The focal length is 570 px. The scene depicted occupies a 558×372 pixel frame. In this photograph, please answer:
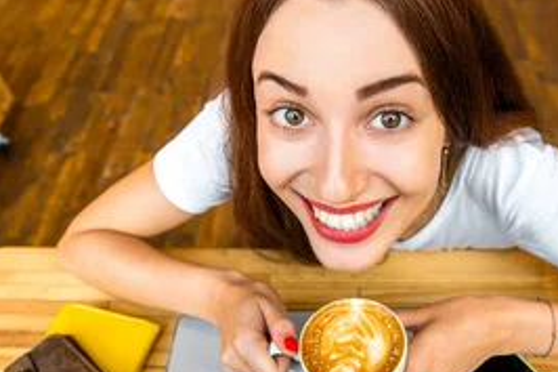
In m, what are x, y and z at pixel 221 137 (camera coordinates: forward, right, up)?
(1.00, -0.09, 0.08)

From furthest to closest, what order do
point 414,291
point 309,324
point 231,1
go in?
point 231,1 → point 414,291 → point 309,324

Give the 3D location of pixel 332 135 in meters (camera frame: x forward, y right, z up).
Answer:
(0.70, 0.07, 0.06)

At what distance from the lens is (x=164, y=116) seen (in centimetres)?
269

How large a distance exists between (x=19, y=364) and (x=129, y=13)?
9.35 feet

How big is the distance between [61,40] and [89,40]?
0.15 metres

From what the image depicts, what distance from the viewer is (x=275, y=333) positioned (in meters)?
0.76

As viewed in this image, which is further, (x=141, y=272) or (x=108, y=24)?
(x=108, y=24)

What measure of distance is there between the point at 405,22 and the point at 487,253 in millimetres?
423

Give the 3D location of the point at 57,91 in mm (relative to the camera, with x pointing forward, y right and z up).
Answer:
(2931, -1031, 443)

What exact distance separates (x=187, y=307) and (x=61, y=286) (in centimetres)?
23

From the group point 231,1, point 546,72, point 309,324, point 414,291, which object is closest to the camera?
point 309,324

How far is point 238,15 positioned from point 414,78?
0.97ft

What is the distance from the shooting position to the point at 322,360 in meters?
0.69

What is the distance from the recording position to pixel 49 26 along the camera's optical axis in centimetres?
336

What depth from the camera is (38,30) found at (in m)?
3.35

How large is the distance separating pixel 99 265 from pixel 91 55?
7.81ft

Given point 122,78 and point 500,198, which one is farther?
point 122,78

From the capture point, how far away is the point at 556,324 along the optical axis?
74 cm

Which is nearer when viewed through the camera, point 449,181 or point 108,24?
point 449,181

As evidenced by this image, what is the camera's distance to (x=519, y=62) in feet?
8.47

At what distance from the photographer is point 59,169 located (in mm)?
2526

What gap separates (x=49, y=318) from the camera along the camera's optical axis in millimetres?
930
